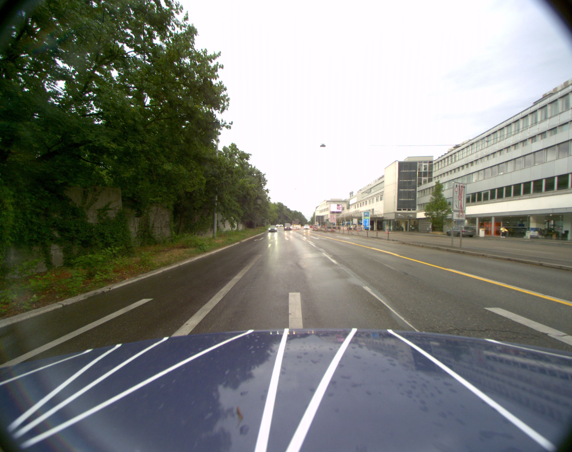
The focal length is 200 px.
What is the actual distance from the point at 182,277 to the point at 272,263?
139 inches

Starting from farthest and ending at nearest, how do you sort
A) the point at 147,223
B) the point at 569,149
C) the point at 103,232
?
1. the point at 569,149
2. the point at 147,223
3. the point at 103,232

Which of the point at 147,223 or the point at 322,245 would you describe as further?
the point at 322,245

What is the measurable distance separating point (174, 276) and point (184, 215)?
39.2 feet

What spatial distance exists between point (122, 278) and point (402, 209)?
6464 cm

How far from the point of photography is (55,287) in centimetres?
513

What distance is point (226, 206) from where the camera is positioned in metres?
24.1

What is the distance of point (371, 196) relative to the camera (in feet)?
245

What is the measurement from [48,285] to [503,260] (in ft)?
48.0

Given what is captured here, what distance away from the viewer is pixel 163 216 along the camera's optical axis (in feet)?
43.7

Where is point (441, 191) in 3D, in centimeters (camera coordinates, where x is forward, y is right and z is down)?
(3824, 2934, -696)

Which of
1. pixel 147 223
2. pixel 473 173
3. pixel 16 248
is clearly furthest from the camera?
pixel 473 173

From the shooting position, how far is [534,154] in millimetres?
24747

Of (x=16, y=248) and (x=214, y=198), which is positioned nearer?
(x=16, y=248)

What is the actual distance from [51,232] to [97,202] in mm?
1775

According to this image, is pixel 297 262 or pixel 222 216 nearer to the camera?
pixel 297 262

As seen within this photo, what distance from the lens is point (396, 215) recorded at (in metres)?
54.0

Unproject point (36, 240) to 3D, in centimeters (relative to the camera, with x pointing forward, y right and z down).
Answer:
(658, -819, 40)

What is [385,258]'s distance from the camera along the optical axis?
9.46m

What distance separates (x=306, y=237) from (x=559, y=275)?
19.5m

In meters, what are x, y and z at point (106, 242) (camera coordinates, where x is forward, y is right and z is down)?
(8.21, -7.37, 0.58)

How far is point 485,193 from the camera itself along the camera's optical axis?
33946 millimetres

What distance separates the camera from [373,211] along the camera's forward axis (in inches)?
2465
